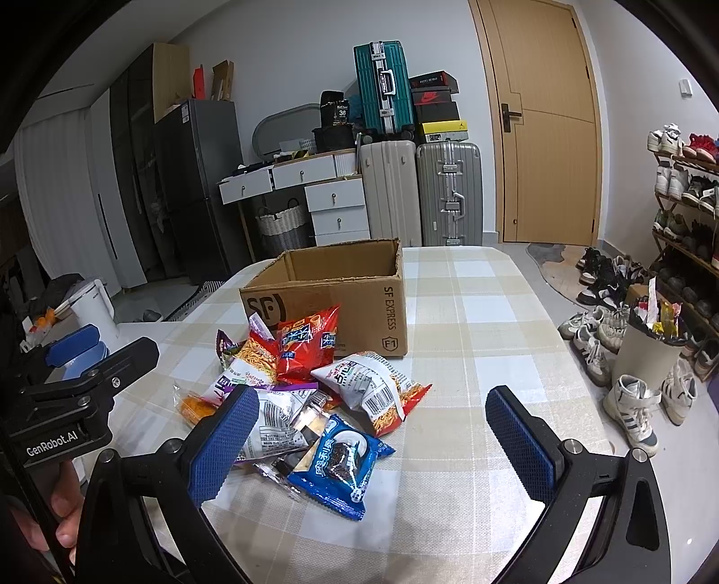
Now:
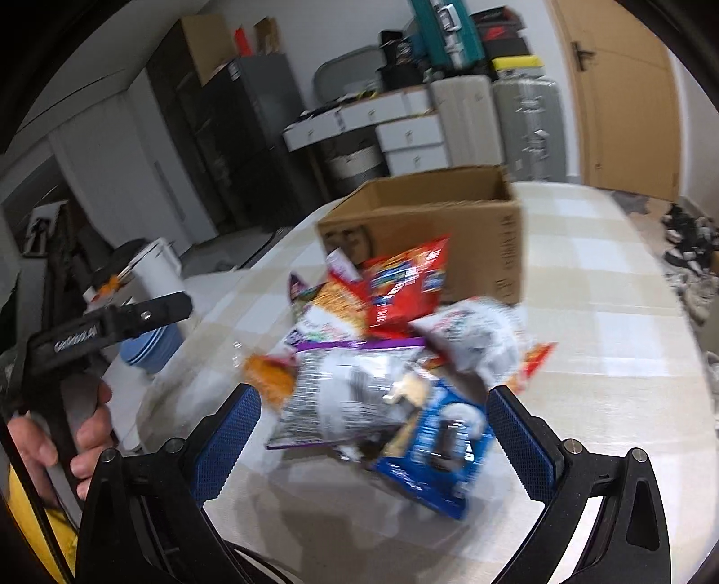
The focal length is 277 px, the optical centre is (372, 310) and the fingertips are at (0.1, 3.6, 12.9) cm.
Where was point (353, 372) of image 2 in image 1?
[266, 405]
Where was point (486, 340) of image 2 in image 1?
[367, 384]
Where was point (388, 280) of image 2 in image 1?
[293, 339]
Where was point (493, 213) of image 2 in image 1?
[378, 285]
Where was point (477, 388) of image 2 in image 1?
[364, 420]
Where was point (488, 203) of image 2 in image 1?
[375, 277]
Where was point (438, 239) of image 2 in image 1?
[333, 308]
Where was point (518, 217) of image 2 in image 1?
[399, 288]
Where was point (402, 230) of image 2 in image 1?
[307, 299]
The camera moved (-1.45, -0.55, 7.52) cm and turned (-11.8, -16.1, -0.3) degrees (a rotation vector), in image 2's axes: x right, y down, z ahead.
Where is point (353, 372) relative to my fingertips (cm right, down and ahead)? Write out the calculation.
Same point in image 1: (266, 405)
Lens distortion: too large to triangulate
Estimated depth: about 18.4 cm
Right of the camera = (x - centre x) * depth / focal length = (353 - 372) * 18.4 / 277 = -1.3 cm
Down from the camera = (y - centre y) * depth / focal length = (372 - 310) * 18.4 / 277 = 4.1 cm
Offset = (right, down, depth) - fingertips = (-1.3, 4.1, 18.4) - (0.1, 3.6, 12.9) = (-1.4, 0.5, 5.5) cm
Would the fingertips close on that exact spot? no
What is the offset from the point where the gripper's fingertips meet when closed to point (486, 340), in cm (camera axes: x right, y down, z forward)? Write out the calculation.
Same point in image 1: (367, 384)
Lens distortion: too large to triangulate
Estimated depth: about 19.7 cm
Right of the camera: about 8.7 cm
Down from the camera: about 2.2 cm
Offset = (right, down, depth) - fingertips = (8.7, 2.2, 19.7) - (0.1, 3.6, 12.9) = (8.6, -1.4, 6.8) cm
Would the fingertips close on that exact spot? no
